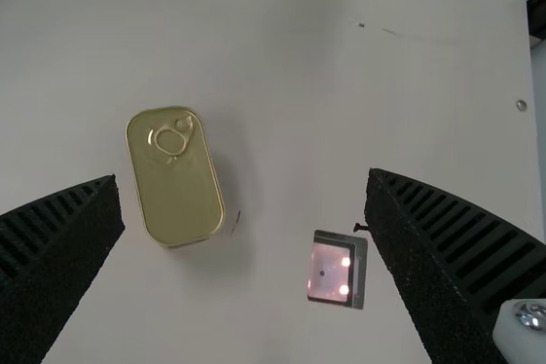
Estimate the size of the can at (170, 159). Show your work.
Real size ≈ 10.3 cm
Edge pixels: (158, 109), (191, 242)
Apparent size = √((191 − 158)² + (242 − 109)²) = 137 px
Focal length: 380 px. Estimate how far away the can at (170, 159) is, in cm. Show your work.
Distance = focal length × real size / apparent size = 380 × 10.3 / 137 = 28.6 cm
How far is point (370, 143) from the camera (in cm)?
38.5
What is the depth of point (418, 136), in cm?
40.3
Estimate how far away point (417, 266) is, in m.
0.089
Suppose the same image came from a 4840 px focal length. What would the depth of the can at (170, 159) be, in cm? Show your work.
Distance = focal length × real size / apparent size = 4840 × 10.3 / 137 = 363.9 cm
